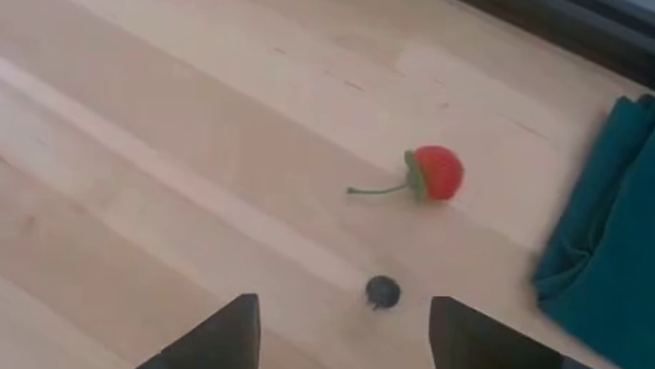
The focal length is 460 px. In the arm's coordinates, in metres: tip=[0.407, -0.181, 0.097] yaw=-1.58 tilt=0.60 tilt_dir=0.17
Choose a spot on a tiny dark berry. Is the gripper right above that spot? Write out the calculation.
Tiny dark berry: at (383, 289)
Where the gripper would land: (358, 336)
Gap right in the image ≈ 0.012 m
Gap up in the image ≈ 0.020 m
Image right, in the arm's axes = (cos(yaw), sin(yaw)) = (cos(-1.58), sin(-1.58)) = (-0.009, -1.000)
Image up, in the arm's axes = (-sin(yaw), cos(yaw)) = (1.000, -0.009)
Move = gap right × image right + gap up × image up = 0.012 × (-0.009, -1.000) + 0.020 × (1.000, -0.009) = (0.020, -0.012) m
New position = tip + move = (0.407, -0.181) + (0.020, -0.012) = (0.427, -0.193) m
Distance to move = √(0.020² + (-0.012)²) = 0.023 m
Lined up (within 0.02 m)? 0.023 ≥ 0.02, so no
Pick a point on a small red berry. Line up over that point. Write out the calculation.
Small red berry: at (433, 180)
Where the gripper would land: (358, 336)
Gap right in the image ≈ 0.035 m
Gap up in the image ≈ 0.069 m
Image right, in the arm's axes = (cos(yaw), sin(yaw)) = (cos(-1.58), sin(-1.58)) = (-0.009, -1.000)
Image up, in the arm's axes = (-sin(yaw), cos(yaw)) = (1.000, -0.009)
Move = gap right × image right + gap up × image up = 0.035 × (-0.009, -1.000) + 0.069 × (1.000, -0.009) = (0.069, -0.036) m
New position = tip + move = (0.407, -0.181) + (0.069, -0.036) = (0.476, -0.217) m
Distance to move = √(0.069² + (-0.036)²) = 0.078 m
Lined up before moving (within 0.02 m)? 0.078 ≥ 0.02, so no
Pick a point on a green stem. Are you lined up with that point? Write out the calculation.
Green stem: at (352, 190)
Where the gripper would land: (358, 336)
Gap right in the image ≈ -0.002 m
Gap up in the image ≈ 0.068 m
Image right, in the arm's axes = (cos(yaw), sin(yaw)) = (cos(-1.58), sin(-1.58)) = (-0.009, -1.000)
Image up, in the arm's axes = (-sin(yaw), cos(yaw)) = (1.000, -0.009)
Move = gap right × image right + gap up × image up = -0.002 × (-0.009, -1.000) + 0.068 × (1.000, -0.009) = (0.068, 0.001) m
New position = tip + move = (0.407, -0.181) + (0.068, 0.001) = (0.475, -0.180) m
Distance to move = √(0.068² + 0.001²) = 0.068 m
Lined up (within 0.02 m)? 0.068 ≥ 0.02, so no
